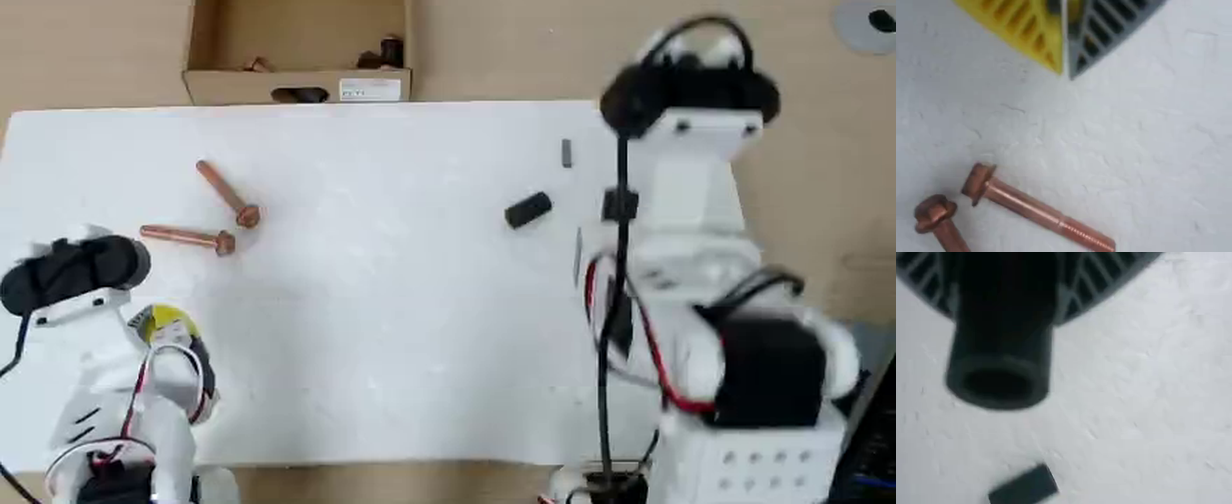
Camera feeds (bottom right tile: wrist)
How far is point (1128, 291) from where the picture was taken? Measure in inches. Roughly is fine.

Roughly 12 in from the viewpoint.

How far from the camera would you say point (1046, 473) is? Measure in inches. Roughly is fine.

12 in.

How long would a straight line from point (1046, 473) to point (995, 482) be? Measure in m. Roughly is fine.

~0.06 m

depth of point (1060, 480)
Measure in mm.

Point (1060, 480) sits about 300 mm away.

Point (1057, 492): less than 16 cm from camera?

No.

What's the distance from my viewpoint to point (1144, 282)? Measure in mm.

Roughly 307 mm.

